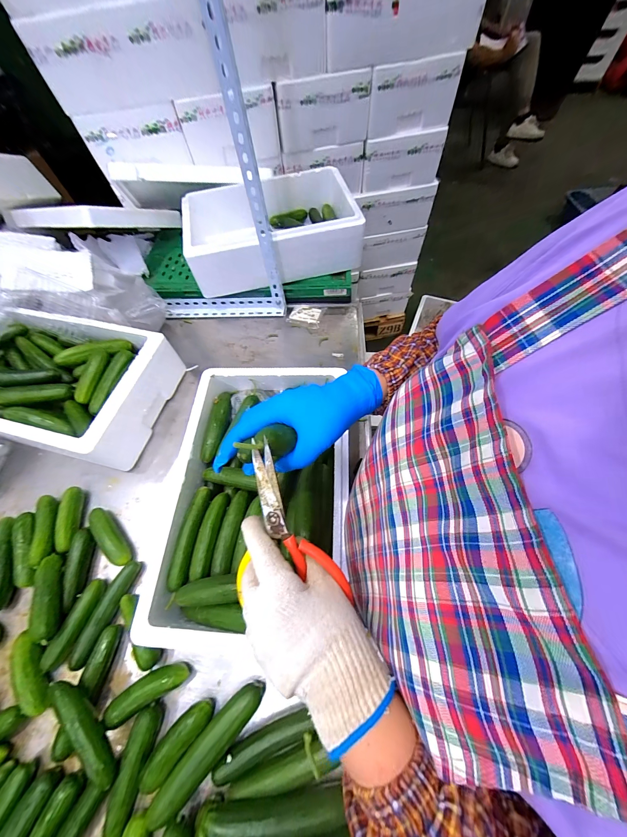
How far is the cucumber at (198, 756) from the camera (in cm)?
38.1
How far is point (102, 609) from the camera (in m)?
0.450
